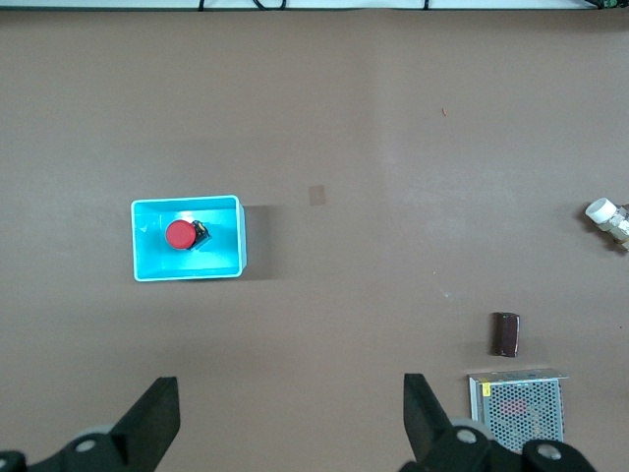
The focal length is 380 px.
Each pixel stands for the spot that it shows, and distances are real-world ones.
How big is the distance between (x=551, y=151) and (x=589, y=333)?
0.282 meters

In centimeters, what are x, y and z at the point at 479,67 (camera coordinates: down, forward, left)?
(-26.4, 57.7, -24.7)

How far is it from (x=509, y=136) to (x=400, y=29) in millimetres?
232

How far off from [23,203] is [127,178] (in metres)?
0.164

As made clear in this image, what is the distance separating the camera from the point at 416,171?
576 mm

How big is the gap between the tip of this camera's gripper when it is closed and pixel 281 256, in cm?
41.4

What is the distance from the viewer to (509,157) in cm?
57.6

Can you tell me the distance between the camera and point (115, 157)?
0.576 metres

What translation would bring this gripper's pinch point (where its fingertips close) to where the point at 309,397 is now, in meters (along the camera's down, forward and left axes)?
(0.174, 0.407, 0.002)

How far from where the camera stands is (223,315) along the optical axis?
22.56 inches

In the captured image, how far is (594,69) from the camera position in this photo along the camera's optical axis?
0.576 meters

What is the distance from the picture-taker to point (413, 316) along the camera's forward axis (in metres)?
0.573

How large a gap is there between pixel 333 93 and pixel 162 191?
298 mm

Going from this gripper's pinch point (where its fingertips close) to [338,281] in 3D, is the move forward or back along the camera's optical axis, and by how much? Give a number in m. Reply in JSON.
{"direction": "forward", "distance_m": 0.410}

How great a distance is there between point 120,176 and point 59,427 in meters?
0.389

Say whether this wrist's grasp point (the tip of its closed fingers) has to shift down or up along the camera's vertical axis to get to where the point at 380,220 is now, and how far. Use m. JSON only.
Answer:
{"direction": "up", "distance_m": 0.092}

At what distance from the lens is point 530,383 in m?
0.539

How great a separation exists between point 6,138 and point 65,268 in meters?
0.219

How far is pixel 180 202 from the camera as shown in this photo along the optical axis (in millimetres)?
518

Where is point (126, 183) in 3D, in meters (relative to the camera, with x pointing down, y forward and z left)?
(-0.086, 0.576, 0.291)

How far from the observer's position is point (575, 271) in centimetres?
57.4

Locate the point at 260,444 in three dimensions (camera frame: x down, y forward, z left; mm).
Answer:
(308, 570, 85)
